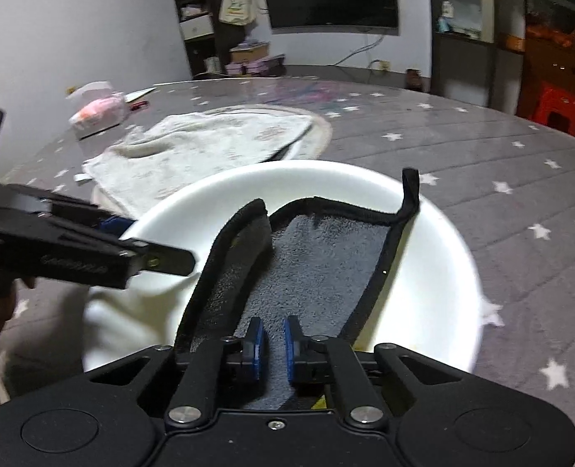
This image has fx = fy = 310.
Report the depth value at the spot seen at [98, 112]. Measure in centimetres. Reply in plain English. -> The depth of the spot seen at [98, 112] is 51.4 cm.
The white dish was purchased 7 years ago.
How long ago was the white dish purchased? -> 7 years ago
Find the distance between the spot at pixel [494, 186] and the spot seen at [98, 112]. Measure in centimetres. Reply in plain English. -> The distance separating the spot at pixel [494, 186] and the spot seen at [98, 112] is roughly 67.6 cm.
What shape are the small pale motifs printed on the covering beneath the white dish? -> Star
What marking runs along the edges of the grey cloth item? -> A black border runs along its edges.
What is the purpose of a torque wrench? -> A torque wrench is used to tighten a fastener to a specified torque.
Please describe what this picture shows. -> A black gripper is positioned over a white dish holding a folded grey cloth item, with a pale cloth and some furniture visible behind it.
